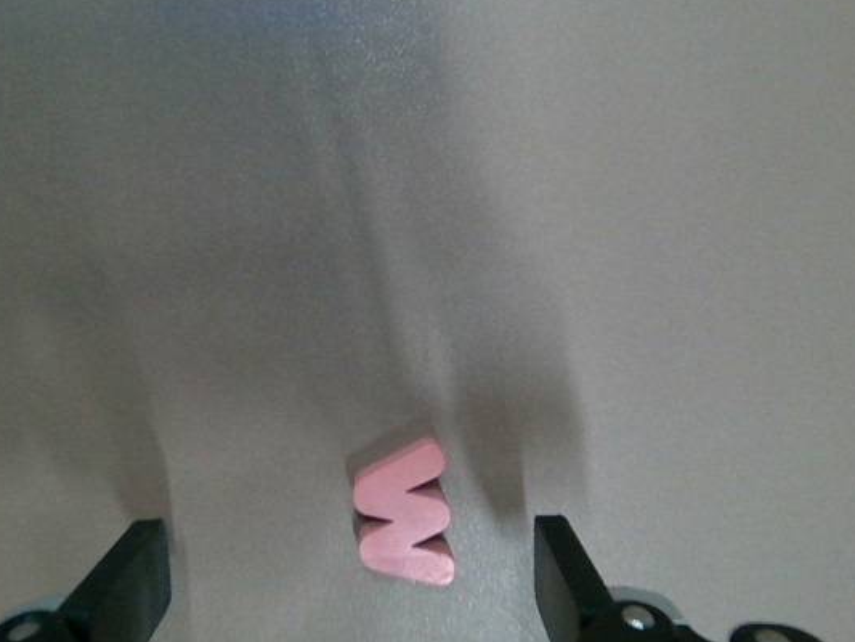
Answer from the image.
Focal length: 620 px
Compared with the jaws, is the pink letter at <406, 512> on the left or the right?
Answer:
Right
